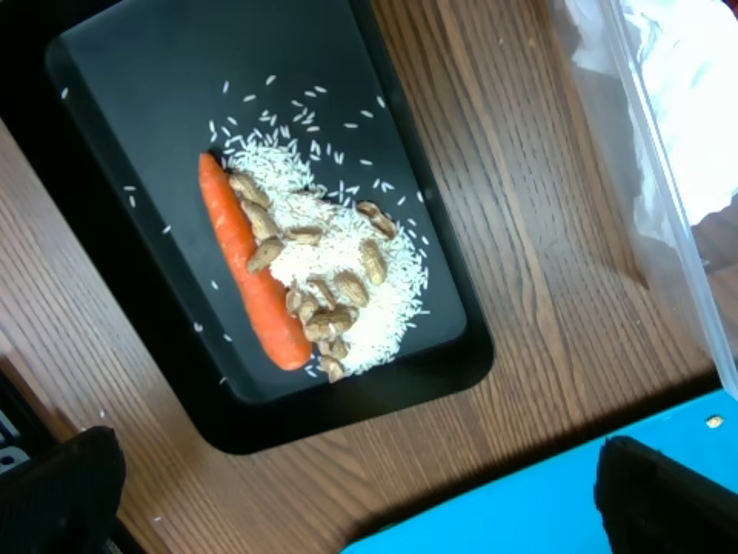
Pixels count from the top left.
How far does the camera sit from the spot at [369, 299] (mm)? It's roughly 295 mm from the lens.
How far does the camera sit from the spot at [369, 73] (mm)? I'd estimate 260 mm.
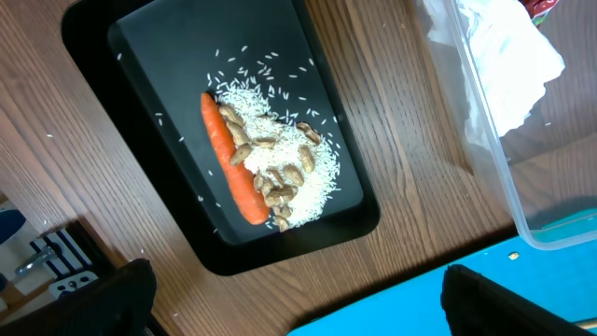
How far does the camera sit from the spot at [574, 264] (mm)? It's roughly 324 mm from the lens.
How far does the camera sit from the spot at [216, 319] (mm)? I'd estimate 385 mm.
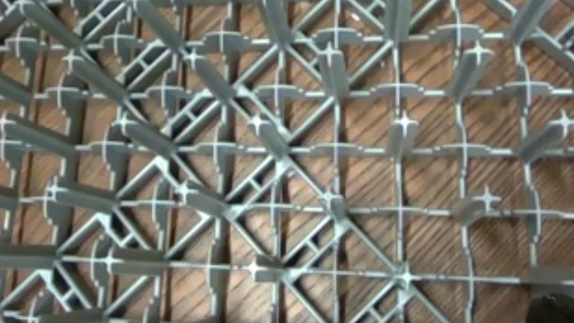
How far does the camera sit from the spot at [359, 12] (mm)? It's roughly 398 mm from the lens.
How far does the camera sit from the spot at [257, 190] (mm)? I'd estimate 391 mm.
